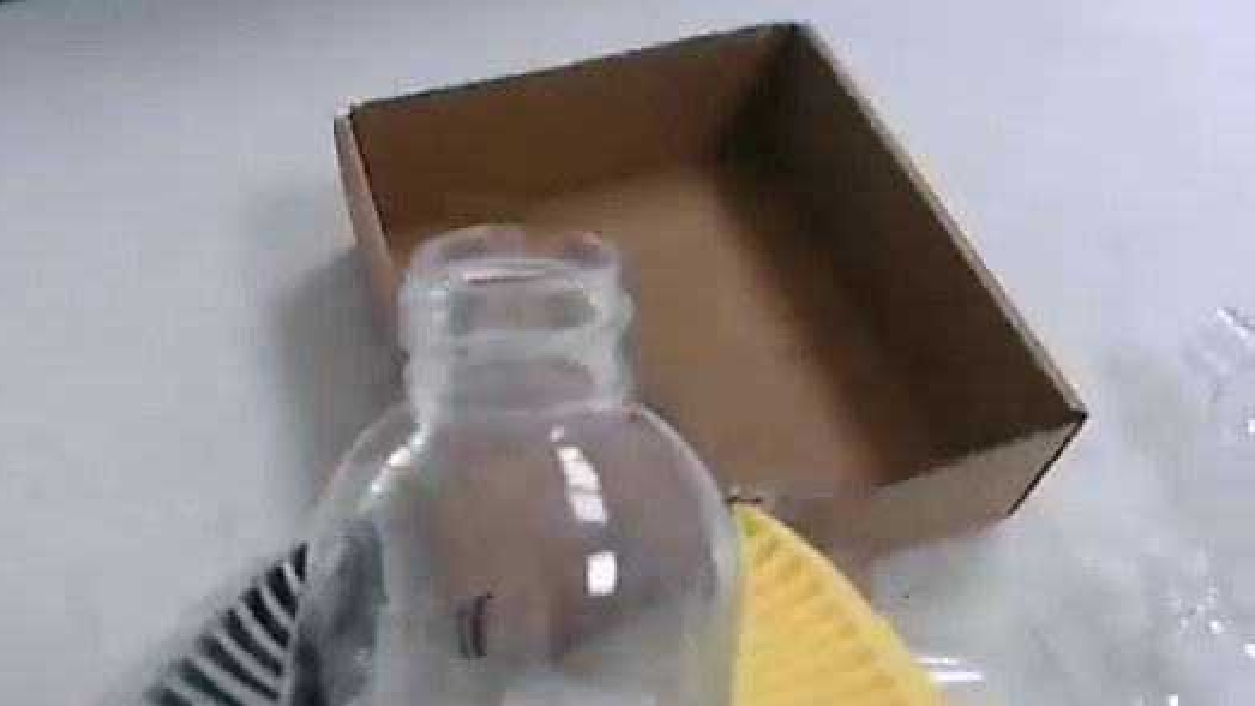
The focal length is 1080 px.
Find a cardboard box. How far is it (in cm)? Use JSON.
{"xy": [826, 339], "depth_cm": 33.0}
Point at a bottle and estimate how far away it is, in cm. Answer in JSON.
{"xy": [521, 611], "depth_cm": 9.2}
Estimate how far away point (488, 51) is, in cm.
40.9
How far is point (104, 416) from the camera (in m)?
0.321
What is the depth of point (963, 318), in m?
0.287
